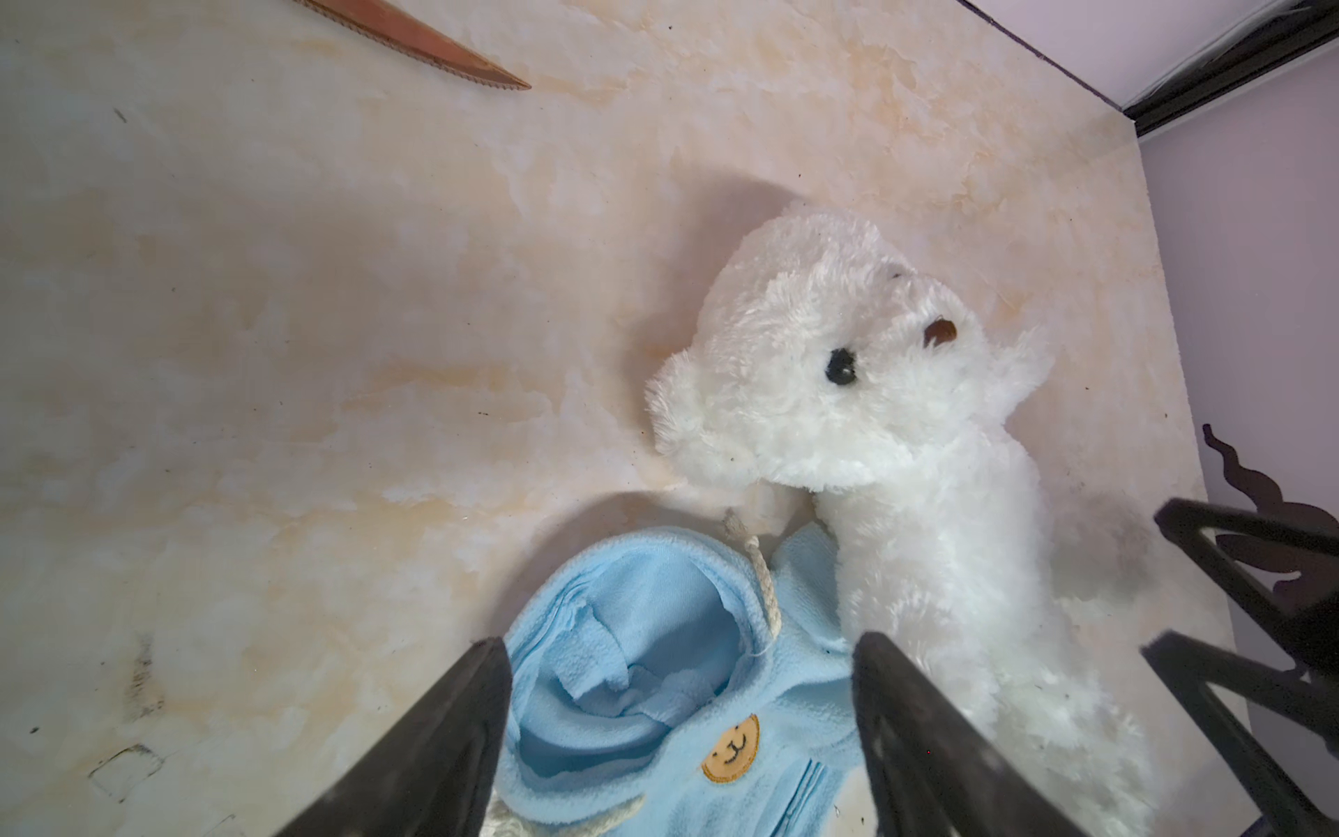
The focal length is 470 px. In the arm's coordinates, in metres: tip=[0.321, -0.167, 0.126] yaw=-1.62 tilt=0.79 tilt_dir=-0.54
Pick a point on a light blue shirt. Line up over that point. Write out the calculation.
Light blue shirt: at (653, 653)
Where the gripper would land: (561, 591)
Error right in the picture ≈ 0.043 m
Error up in the picture ≈ -0.029 m
Picture right, in the arm's axes = (cos(yaw), sin(yaw)) = (cos(-1.62), sin(-1.62)) = (-0.049, -0.999)
Picture up, in the arm's axes = (-sin(yaw), cos(yaw)) = (0.999, -0.049)
Move = error right × picture right + error up × picture up = 0.043 × (-0.049, -0.999) + (-0.029) × (0.999, -0.049) = (-0.031, -0.042) m
New position = tip + move = (0.321, -0.167) + (-0.031, -0.042) = (0.290, -0.209) m
Length of the move = √((-0.031)² + (-0.042)²) = 0.052 m
Lined up before moving (within 0.02 m)? 0.052 ≥ 0.02, so no
